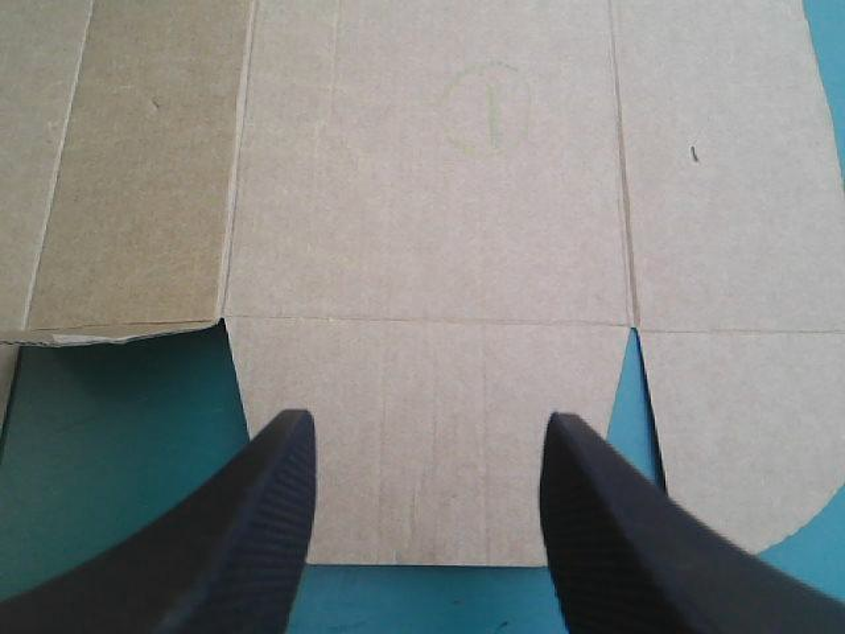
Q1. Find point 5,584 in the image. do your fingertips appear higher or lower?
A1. Higher.

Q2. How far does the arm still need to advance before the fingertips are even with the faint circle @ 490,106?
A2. Around 9.2 in.

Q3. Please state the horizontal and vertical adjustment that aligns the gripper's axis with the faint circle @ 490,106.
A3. 1.3 in to the right, 1.7 in up.

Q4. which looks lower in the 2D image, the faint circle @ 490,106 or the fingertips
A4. The fingertips.

